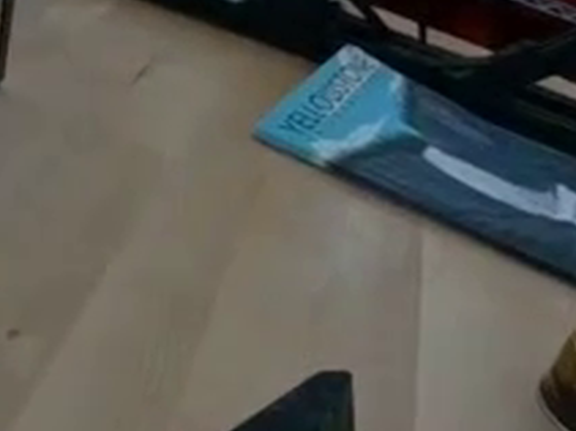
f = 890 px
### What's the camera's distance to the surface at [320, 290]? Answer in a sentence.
The surface at [320, 290] lies at roughly 38.7 centimeters from the camera.

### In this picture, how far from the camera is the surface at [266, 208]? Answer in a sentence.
The camera's distance to the surface at [266, 208] comes out to 43.3 centimeters.

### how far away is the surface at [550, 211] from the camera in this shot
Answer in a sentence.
From the viewpoint of this photo, the surface at [550, 211] is 50.5 centimeters away.

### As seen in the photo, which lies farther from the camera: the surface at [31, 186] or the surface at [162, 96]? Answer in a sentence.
Given the surface at [31, 186] and the surface at [162, 96], the farther one from the lens is the surface at [162, 96].

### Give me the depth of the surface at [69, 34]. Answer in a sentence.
Relative to the camera, the surface at [69, 34] sits at a depth of 53.9 centimeters.

